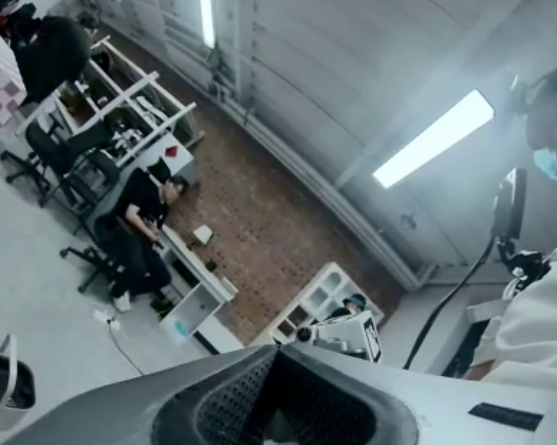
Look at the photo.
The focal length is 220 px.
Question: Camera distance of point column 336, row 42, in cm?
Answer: Approx. 130.3 cm

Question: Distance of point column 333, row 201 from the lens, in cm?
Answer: Approx. 227.5 cm

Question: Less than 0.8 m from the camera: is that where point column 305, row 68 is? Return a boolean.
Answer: False

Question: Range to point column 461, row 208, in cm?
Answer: Approx. 147.6 cm

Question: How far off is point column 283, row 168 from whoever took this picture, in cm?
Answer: Approx. 254.6 cm

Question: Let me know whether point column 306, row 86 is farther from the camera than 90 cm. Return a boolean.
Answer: True

